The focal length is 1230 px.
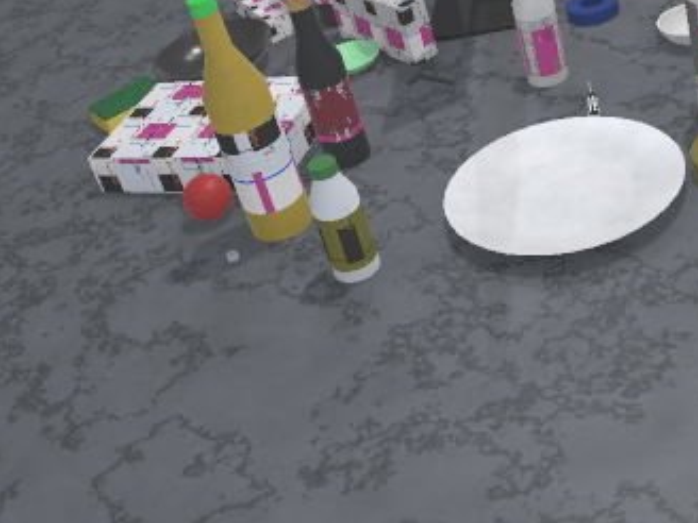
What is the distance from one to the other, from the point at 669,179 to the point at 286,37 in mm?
783

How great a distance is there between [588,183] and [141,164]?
0.585 meters

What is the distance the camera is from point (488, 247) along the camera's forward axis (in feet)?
4.188

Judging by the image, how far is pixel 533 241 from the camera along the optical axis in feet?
4.230

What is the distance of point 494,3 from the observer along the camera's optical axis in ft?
5.792

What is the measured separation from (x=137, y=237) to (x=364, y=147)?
1.006 ft

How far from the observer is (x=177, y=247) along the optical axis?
1.488 metres

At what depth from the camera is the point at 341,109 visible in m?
1.482

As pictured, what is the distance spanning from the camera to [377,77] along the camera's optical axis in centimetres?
170.2

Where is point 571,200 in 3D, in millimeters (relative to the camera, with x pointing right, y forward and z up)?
(241, 1335, 66)

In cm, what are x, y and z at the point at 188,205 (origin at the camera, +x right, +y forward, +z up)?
(-19.6, 148.9, 6.9)

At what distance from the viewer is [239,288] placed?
1.383m

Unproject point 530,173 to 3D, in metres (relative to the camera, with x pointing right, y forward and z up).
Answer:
(0.207, 1.400, 0.101)

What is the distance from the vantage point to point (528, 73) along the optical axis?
1.559m

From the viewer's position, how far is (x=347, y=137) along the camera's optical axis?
1.503 m
